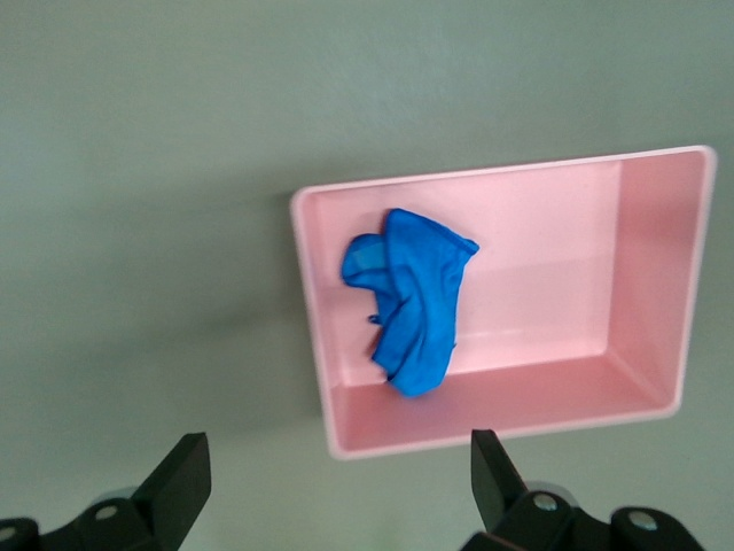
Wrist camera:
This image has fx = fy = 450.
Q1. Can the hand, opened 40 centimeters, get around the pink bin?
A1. yes

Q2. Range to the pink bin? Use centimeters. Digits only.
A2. 45.2

